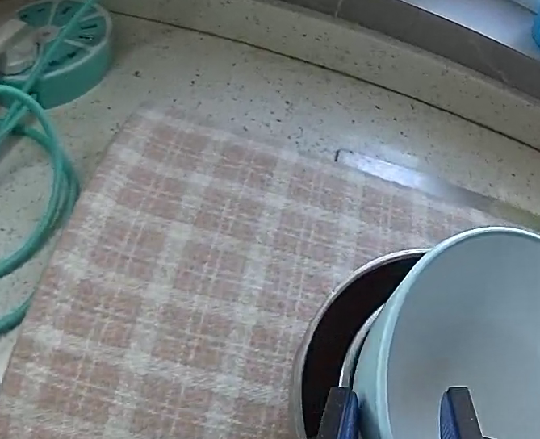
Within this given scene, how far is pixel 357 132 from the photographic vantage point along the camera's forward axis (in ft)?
1.322

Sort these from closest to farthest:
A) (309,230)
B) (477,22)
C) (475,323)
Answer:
1. (475,323)
2. (309,230)
3. (477,22)

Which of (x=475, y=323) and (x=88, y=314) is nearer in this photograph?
(x=475, y=323)

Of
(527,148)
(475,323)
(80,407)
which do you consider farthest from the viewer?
(527,148)

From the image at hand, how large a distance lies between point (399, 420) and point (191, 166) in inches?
8.57

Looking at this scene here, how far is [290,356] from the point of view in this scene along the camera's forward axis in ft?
0.825

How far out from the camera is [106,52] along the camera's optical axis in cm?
37.1

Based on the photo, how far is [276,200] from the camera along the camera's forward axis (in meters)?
0.308

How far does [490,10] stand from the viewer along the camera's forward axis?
0.421 meters

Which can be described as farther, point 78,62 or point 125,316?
point 78,62

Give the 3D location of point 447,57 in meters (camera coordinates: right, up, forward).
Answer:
(0.153, 0.151, 0.413)

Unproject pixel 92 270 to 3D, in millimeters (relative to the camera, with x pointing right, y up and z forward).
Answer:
(-97, -25, 255)

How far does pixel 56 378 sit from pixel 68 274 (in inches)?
2.11

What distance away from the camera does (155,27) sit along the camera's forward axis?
0.432 meters

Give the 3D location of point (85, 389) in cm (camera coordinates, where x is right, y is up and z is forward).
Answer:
(-9.5, -7.8, 22.3)

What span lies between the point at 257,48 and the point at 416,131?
16.4cm

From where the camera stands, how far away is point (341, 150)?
38.5cm

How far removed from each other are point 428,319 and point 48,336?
186 millimetres

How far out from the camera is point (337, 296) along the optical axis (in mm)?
194

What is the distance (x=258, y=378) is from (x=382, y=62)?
304 mm

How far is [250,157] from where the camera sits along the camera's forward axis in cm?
32.3

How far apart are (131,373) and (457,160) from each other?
320 millimetres

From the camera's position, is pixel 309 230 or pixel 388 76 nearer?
pixel 309 230
